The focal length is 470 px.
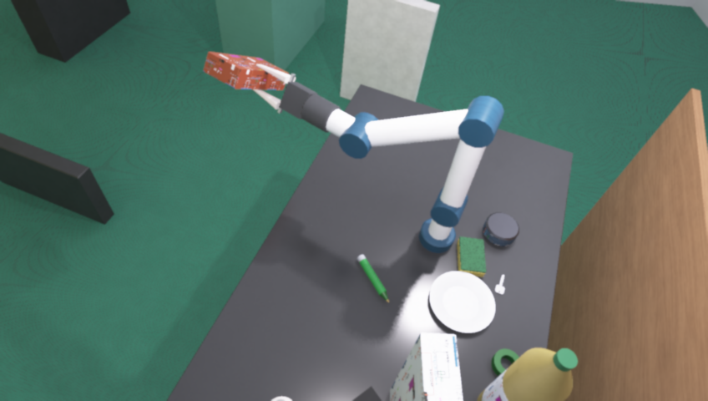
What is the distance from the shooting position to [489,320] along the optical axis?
1046 millimetres

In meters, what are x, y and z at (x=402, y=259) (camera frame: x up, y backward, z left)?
(-0.142, -1.139, -0.118)

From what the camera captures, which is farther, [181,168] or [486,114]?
[181,168]

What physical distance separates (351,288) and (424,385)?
0.436 metres

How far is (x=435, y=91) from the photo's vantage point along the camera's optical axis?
284.6cm

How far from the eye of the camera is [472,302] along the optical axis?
1.082 meters

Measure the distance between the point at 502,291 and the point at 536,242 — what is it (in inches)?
7.30

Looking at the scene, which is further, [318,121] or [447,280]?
[447,280]

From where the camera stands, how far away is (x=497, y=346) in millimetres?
1027

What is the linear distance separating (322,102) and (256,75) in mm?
162

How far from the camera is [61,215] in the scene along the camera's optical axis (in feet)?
6.859

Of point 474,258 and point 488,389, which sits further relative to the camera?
point 474,258

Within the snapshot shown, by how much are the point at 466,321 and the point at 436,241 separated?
0.652 ft

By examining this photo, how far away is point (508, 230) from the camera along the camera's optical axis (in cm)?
117.5

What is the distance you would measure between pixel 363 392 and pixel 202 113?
203.3cm

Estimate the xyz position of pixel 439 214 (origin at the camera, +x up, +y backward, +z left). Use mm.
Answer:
(-31, -1052, -191)

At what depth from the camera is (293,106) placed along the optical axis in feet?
3.307

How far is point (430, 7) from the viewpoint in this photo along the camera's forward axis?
216.4 centimetres

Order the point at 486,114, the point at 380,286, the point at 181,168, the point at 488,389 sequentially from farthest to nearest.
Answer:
the point at 181,168
the point at 380,286
the point at 488,389
the point at 486,114

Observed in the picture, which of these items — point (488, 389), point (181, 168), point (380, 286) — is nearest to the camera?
point (488, 389)

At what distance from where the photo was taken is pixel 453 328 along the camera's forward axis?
1.026 metres

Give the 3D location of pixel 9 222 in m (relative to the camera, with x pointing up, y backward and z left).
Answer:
(-0.096, -2.047, 1.494)

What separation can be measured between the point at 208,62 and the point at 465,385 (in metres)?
0.857
